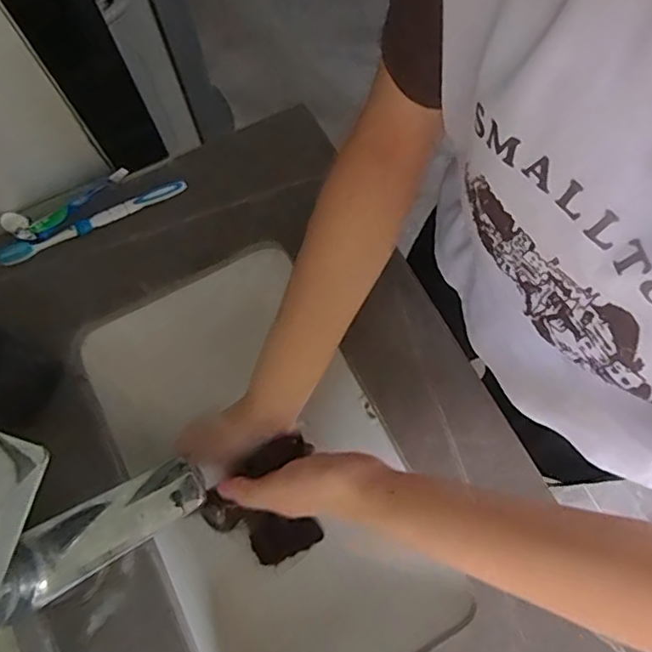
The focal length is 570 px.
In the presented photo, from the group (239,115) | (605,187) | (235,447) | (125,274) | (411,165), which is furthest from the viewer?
(239,115)

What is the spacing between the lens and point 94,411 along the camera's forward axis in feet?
1.674

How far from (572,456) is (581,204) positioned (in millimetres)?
371

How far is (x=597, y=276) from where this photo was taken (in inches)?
9.84

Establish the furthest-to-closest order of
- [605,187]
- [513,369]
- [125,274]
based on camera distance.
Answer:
[125,274]
[513,369]
[605,187]

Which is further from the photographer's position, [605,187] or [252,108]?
[252,108]

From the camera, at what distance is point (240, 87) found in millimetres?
1529

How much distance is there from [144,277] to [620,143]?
1.394 feet

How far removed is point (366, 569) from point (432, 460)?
143 millimetres

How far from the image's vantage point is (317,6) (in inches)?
61.30

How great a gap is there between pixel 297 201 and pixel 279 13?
4.239 feet

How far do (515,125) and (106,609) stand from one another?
17.34 inches

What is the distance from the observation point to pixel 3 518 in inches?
11.65

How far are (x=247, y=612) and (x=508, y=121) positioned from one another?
1.633 ft

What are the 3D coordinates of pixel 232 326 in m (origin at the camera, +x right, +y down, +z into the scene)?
(-0.097, -0.003, 0.602)

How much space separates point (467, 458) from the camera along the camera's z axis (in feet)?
1.565

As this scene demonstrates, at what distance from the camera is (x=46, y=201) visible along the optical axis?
0.542m

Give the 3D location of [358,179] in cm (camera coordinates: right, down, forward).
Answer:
(2.1, -9.6, 36.5)

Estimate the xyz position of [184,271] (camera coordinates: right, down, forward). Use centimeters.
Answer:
(-13.2, -5.3, 53.6)

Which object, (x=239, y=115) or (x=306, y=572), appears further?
(x=239, y=115)

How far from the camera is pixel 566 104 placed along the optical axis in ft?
0.726

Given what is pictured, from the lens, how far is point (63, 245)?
0.531 m

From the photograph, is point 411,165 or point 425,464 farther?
point 425,464
